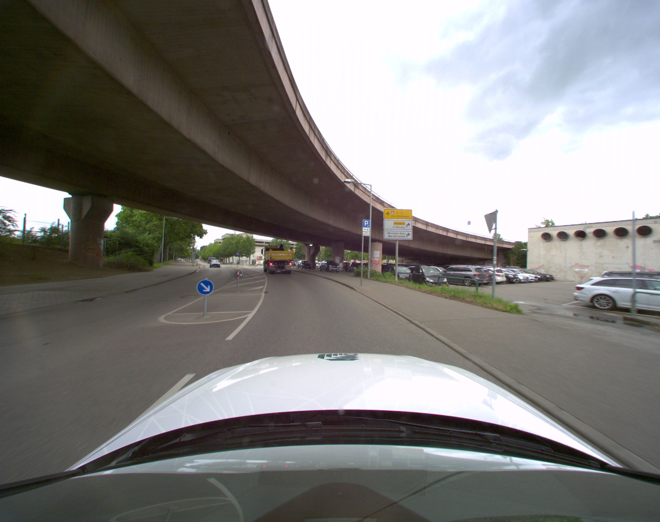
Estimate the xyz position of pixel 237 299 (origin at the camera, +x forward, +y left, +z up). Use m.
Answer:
(9.66, 3.81, -1.55)

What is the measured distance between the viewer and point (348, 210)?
28358 millimetres

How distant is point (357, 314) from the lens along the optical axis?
692cm

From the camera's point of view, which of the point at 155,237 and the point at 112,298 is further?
the point at 155,237

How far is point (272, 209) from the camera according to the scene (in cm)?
2160

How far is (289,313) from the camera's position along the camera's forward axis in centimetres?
709

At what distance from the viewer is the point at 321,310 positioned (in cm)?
750

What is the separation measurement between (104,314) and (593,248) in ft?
135

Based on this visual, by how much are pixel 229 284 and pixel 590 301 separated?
18.3 meters

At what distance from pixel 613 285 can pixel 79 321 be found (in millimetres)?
18544

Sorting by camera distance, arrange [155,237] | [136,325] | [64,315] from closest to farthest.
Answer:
1. [136,325]
2. [64,315]
3. [155,237]

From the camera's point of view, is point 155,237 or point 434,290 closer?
point 434,290

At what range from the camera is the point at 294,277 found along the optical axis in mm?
22405

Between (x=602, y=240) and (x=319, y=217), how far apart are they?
102ft

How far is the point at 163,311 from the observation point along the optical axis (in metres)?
7.56

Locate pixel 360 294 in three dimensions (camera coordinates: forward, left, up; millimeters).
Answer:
(11007, -1166, -1521)

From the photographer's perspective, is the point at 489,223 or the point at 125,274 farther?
the point at 125,274

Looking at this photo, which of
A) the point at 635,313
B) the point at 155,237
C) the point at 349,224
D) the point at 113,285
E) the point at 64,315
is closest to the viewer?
the point at 64,315

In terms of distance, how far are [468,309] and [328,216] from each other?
2039 centimetres

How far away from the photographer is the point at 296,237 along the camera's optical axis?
1747 inches

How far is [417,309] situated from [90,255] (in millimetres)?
26349

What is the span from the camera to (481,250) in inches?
2048

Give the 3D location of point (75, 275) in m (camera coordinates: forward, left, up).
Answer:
(16.64, 17.45, -1.06)
